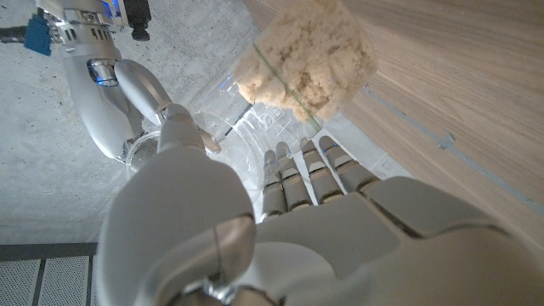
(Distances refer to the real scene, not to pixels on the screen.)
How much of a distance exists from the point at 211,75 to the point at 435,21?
86.2cm

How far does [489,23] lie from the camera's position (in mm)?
147

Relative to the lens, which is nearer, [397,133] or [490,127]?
[490,127]

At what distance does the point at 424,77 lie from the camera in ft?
0.79

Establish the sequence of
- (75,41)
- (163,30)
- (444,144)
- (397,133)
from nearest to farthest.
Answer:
(75,41)
(444,144)
(397,133)
(163,30)

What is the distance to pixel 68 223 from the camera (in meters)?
1.03

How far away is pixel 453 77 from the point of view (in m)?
0.21

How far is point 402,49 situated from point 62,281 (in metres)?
1.64

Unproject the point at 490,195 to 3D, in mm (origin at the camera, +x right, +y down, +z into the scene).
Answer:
(351, 55, 298)

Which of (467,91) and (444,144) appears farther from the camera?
(444,144)

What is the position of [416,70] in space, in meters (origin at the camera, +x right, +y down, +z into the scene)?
(0.192, -0.103, 0.244)

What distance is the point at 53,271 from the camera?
1001mm

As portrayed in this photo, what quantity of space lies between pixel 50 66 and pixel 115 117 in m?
0.74

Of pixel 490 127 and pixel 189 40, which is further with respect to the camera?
pixel 189 40

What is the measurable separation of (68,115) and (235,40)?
0.71 metres

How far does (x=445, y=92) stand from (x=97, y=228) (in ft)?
5.31

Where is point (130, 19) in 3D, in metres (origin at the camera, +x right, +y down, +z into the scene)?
(-0.157, -0.145, 0.217)

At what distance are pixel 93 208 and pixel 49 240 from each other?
0.28m

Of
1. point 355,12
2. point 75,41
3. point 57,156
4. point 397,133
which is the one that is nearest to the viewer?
point 75,41

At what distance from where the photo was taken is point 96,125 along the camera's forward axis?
7.55 inches

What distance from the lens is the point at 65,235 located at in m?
1.06

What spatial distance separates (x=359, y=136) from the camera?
25.24 inches

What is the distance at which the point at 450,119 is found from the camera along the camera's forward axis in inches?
9.94
